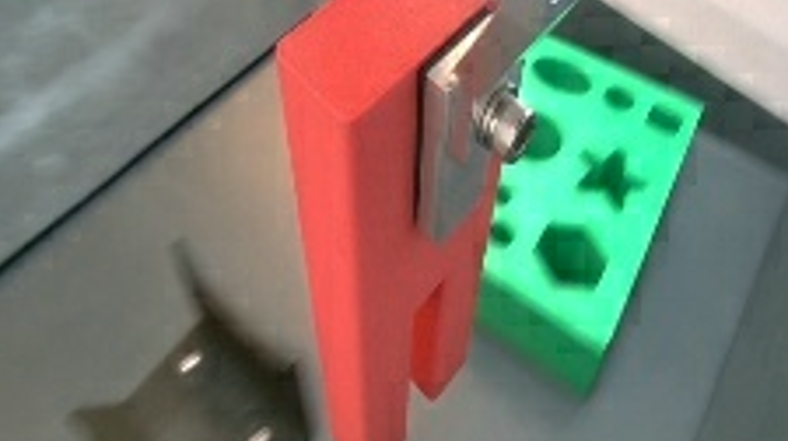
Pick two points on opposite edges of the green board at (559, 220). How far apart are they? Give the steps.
Real size: about 23.3 cm
Opposite edges: (511, 344), (620, 67)
Size in the image = sqrt((620 - 511)^2 + (344 - 67)^2) = 298 px
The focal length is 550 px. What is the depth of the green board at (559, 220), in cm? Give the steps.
Distance = focal length * real size / size in the image = 550 * 23.3 / 298 = 43.0 cm
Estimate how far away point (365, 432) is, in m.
0.20
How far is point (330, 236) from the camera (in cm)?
13.4
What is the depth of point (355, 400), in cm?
18.3
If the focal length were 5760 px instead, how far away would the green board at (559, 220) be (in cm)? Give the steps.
Distance = focal length * real size / size in the image = 5760 * 23.3 / 298 = 450.4 cm
